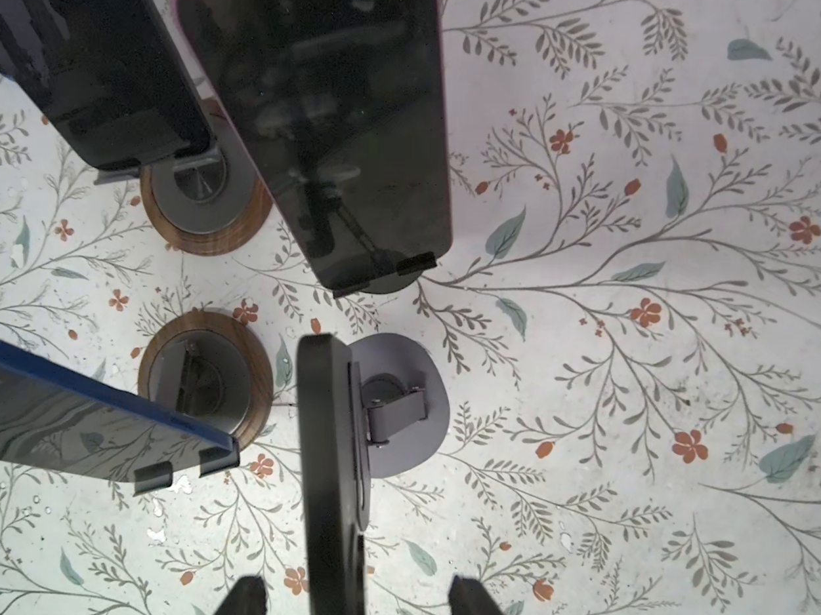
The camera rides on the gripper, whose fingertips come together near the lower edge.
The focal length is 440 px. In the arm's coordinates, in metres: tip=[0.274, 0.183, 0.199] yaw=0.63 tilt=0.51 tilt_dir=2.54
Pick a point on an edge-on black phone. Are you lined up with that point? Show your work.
Edge-on black phone: pixel (332, 480)
Going straight down, the gripper lands at: (353, 602)
Gap right in the picture: about -0.002 m
Gap up in the picture: about 0.028 m
Picture right, in the arm's axes = (cos(yaw), sin(yaw)) = (cos(0.63), sin(0.63)) = (0.808, 0.589)
Picture up, in the arm's axes = (-sin(yaw), cos(yaw)) = (-0.589, 0.808)
Move = gap right * picture right + gap up * picture up = -0.002 * (0.808, 0.589) + 0.028 * (-0.589, 0.808) = (-0.018, 0.021) m
Goal = tip + move = (0.274, 0.183) + (-0.018, 0.021) = (0.256, 0.204) m
Length of the move = sqrt((-0.018)^2 + 0.021^2) = 0.028 m
Lined up (within 0.02 m)? 0.028 >= 0.02, so no
